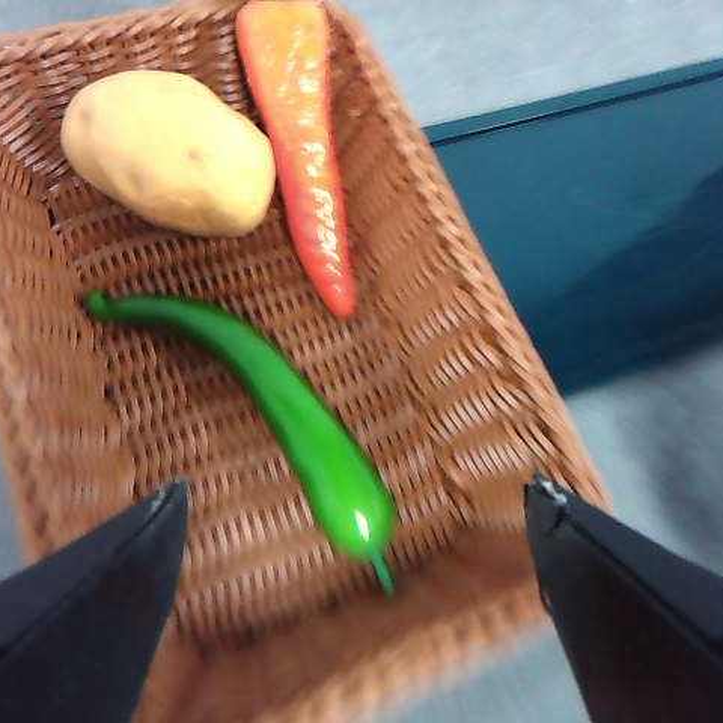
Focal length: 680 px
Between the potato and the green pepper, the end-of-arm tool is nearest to the green pepper.
